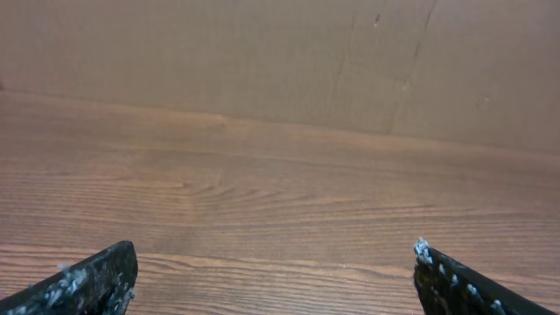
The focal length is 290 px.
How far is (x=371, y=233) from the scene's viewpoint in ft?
1.178

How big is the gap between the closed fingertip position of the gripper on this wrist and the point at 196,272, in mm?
214

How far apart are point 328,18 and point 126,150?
426 millimetres

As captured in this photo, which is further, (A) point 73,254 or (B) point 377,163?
(B) point 377,163

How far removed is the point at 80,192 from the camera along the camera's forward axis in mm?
349

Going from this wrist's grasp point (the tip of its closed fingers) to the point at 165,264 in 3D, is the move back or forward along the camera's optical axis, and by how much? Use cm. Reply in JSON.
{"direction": "forward", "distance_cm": 18.4}

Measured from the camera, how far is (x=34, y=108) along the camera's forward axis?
20.55 inches

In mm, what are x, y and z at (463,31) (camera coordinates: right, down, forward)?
(361, -249, 557)

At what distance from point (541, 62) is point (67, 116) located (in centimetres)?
94.6

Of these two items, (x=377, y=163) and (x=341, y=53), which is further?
(x=341, y=53)

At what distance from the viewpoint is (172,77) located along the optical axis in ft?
1.887

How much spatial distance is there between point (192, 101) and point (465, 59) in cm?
57.4

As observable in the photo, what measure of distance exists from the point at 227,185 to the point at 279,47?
307 millimetres

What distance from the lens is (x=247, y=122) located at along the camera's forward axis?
0.599 m

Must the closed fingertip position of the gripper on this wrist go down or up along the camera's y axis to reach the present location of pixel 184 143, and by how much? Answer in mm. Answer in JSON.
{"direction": "up", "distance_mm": 58}

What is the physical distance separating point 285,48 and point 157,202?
1.235 feet

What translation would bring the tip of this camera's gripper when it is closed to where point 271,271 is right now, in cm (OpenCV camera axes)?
(-0.8, 8.2, 19.4)

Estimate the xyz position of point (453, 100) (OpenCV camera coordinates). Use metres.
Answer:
(0.383, -0.128, 0.625)

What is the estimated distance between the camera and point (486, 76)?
1.976 feet

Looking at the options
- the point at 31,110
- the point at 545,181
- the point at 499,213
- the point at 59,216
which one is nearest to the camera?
the point at 59,216

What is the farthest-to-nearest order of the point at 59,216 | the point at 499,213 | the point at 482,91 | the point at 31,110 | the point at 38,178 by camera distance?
the point at 482,91, the point at 31,110, the point at 499,213, the point at 38,178, the point at 59,216

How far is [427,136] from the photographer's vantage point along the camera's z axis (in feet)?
2.187

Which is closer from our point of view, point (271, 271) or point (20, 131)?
point (271, 271)

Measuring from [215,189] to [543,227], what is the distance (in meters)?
0.490

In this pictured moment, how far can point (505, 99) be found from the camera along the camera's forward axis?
24.80 inches

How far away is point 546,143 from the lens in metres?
0.692

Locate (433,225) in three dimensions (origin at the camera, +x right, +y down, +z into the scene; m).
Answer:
(0.211, 0.093, 0.391)
